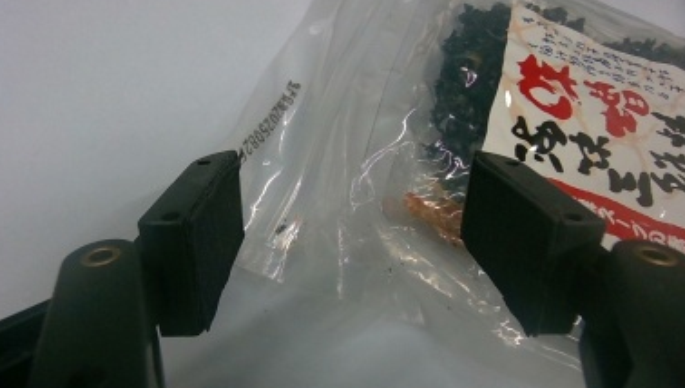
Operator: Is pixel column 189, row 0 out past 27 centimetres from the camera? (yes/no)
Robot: No.
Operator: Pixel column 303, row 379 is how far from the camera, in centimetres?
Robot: Approximately 10.1 centimetres.
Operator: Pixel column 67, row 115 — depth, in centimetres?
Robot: Approximately 11.9 centimetres.
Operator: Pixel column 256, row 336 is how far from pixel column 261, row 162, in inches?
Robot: Approximately 2.1 inches.
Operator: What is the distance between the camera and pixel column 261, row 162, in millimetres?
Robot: Approximately 125 millimetres.
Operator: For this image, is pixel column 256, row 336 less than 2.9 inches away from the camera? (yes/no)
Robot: No.
